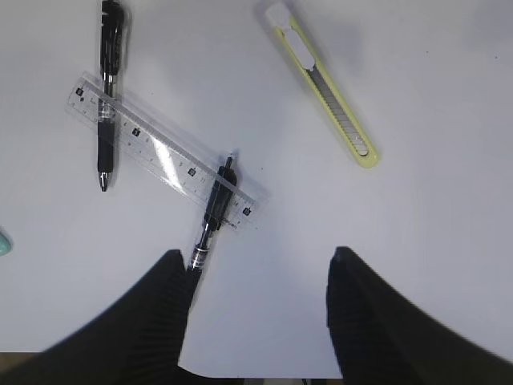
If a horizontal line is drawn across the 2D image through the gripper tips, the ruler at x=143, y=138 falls above it.
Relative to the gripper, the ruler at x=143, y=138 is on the left.
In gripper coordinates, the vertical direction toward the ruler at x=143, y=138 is down.
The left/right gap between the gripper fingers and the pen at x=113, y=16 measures 9.3 cm left.
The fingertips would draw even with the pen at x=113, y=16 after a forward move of 19.9 cm.
